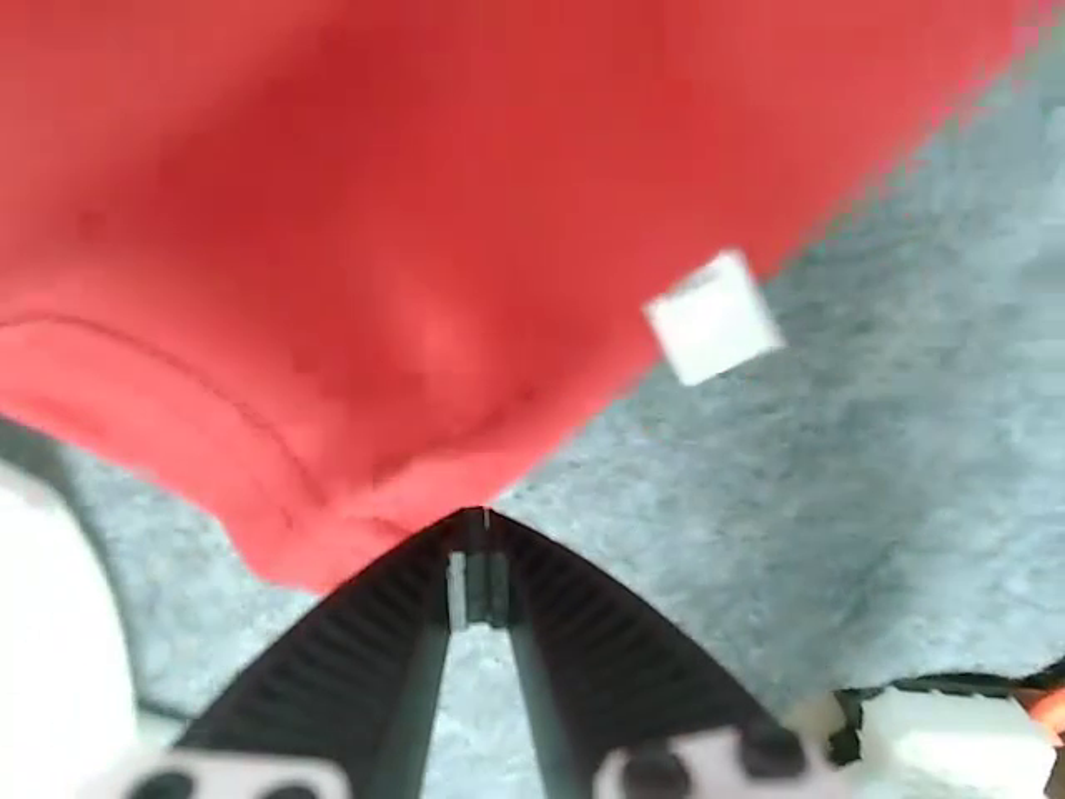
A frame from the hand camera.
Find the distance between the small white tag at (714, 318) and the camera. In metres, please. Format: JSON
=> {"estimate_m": 0.137}
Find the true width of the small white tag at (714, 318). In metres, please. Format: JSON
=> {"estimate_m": 0.020}
